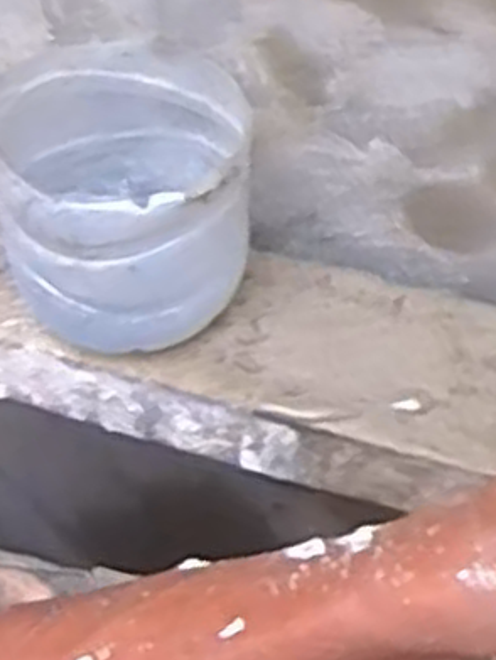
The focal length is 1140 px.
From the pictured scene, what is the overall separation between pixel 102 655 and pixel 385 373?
0.139 metres

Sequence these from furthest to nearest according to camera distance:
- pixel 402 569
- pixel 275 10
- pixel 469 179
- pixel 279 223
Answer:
pixel 279 223
pixel 469 179
pixel 275 10
pixel 402 569

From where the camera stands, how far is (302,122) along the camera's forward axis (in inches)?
15.83

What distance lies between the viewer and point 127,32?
393 mm

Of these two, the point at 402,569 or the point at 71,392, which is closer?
the point at 402,569

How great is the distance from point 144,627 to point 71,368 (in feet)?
0.377

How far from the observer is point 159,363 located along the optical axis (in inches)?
16.12

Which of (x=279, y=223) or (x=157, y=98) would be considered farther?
(x=279, y=223)

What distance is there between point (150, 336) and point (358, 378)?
74 mm

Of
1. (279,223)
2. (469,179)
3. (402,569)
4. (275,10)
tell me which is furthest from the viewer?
(279,223)

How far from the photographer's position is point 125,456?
0.784 metres

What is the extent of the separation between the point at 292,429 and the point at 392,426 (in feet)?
0.112

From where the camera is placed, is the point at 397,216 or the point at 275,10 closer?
the point at 275,10

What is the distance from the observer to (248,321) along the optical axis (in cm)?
42.0

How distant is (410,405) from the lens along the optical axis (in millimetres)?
396

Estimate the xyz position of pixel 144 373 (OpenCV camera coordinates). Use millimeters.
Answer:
(-37, 15, 408)

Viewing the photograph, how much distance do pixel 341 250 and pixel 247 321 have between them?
6.1 cm

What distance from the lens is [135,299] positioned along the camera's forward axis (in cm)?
37.6

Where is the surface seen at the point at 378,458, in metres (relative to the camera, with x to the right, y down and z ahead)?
(0.044, 0.043, 0.394)

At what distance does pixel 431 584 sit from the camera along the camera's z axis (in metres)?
0.295

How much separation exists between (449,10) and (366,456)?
0.151 meters

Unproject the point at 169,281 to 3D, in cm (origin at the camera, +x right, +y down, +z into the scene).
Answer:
(-2.6, -1.6, 37.3)

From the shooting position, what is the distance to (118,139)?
0.431m
